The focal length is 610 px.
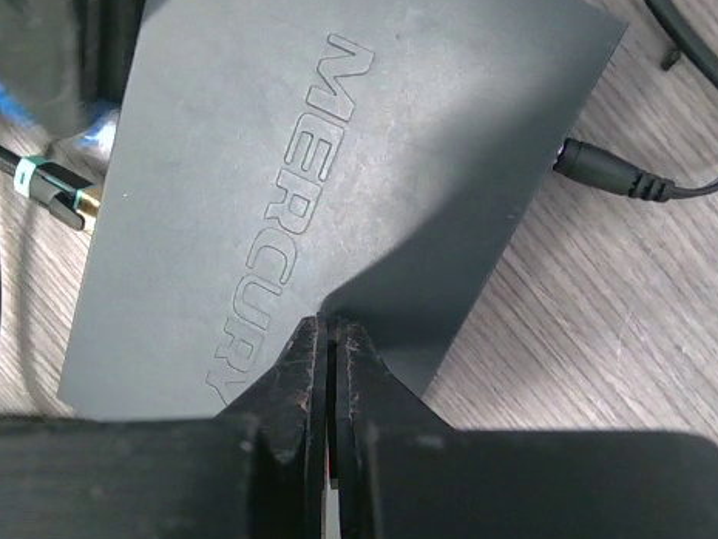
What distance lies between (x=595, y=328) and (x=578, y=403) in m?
0.023

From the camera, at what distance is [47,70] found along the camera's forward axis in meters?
0.142

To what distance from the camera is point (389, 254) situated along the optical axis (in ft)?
0.465

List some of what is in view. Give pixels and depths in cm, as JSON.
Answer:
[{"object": "black power plug", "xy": [607, 173], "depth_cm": 13.2}]

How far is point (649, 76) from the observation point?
5.45 inches

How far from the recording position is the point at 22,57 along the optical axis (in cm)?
14.0

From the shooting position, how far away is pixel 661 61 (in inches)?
5.38

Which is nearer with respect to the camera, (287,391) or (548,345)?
(287,391)

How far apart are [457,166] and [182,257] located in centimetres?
7.5

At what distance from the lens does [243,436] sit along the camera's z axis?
0.121 feet

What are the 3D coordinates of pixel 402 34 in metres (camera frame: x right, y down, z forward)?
(0.009, -0.049, 0.126)

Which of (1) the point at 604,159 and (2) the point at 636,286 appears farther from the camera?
(2) the point at 636,286

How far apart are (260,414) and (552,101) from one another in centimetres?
8.4

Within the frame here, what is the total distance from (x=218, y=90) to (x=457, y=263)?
0.225 ft

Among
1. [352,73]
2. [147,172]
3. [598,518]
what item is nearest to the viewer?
[598,518]

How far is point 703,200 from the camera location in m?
0.144

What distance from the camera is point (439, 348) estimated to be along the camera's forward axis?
0.478 feet

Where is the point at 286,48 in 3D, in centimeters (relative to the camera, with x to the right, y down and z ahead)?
(-1.6, -4.9, 13.3)
